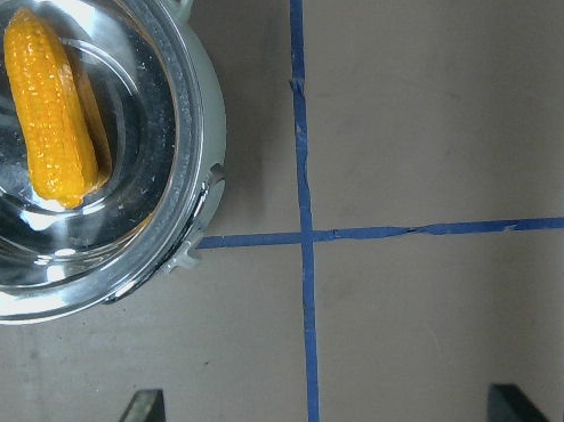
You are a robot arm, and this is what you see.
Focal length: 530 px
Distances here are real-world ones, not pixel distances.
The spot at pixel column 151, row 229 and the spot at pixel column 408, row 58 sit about 25.5 centimetres from each other.
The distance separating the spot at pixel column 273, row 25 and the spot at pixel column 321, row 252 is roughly 19.3 centimetres.
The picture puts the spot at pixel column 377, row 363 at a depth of 47.2 centimetres.
